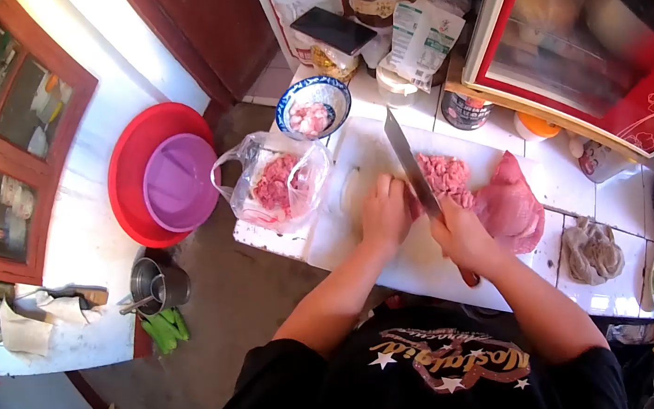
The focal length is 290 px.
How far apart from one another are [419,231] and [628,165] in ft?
1.588

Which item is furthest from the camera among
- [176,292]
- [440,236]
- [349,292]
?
[176,292]

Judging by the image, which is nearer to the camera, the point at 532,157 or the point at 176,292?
the point at 532,157

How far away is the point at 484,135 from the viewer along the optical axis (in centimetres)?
50.4

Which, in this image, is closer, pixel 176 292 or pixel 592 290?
pixel 592 290

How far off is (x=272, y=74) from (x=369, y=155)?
63.75 inches

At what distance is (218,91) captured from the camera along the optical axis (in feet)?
5.133

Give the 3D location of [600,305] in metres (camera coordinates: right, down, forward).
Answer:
(0.560, 0.221, 0.363)

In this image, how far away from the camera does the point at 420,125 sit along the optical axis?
1.725 ft

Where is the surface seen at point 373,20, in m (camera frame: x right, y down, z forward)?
(0.067, -0.324, 0.425)

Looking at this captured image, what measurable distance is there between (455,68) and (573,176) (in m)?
0.362

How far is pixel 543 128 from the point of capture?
16.89 inches

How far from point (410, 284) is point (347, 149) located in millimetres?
271

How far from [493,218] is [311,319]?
337 mm

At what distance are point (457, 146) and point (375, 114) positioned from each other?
0.580 ft

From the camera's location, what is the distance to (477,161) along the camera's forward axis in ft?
1.550

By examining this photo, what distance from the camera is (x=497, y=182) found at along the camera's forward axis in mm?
448

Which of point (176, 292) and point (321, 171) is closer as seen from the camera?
point (321, 171)

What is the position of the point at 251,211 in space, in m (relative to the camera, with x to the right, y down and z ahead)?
(-0.144, 0.013, 0.535)

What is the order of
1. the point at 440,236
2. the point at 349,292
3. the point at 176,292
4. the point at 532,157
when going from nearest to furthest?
the point at 440,236, the point at 349,292, the point at 532,157, the point at 176,292

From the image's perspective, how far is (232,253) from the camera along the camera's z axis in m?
1.408

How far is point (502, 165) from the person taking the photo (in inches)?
17.51

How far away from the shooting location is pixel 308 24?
52.9 cm
